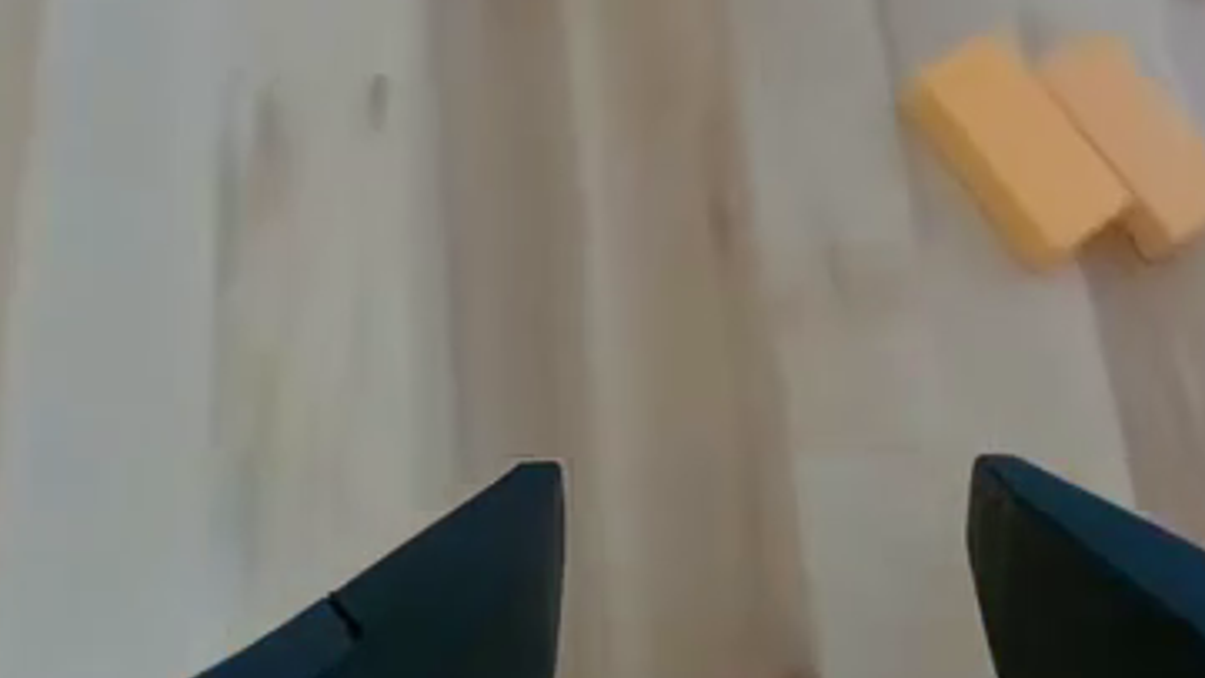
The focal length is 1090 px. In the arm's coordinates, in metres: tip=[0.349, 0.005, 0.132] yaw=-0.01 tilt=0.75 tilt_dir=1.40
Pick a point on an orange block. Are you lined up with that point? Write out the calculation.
Orange block: pixel (983, 111)
Where the gripper would land if it went straight down: (618, 652)
Gap right in the image ≈ 0.091 m
Gap up in the image ≈ 0.136 m
Image right, in the arm's axes = (cos(yaw), sin(yaw)) = (cos(-0.01), sin(-0.01)) = (1.000, -0.010)
Image up, in the arm's axes = (-sin(yaw), cos(yaw)) = (0.010, 1.000)
Move = gap right × image right + gap up × image up = 0.091 × (1.000, -0.010) + 0.136 × (0.010, 1.000) = (0.092, 0.135) m
Goal = tip + move = (0.349, 0.005) + (0.092, 0.135) = (0.441, 0.140) m
Distance to move = √(0.092² + 0.135²) = 0.163 m
Lined up (within 0.02 m)? 0.163 ≥ 0.02, so no
